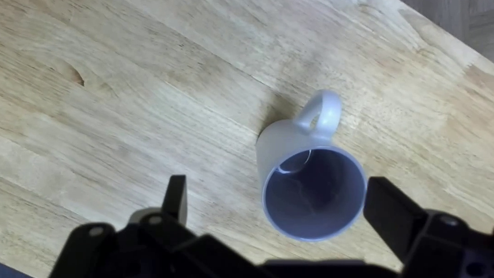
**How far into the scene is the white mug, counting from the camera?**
Around 0.345 m.

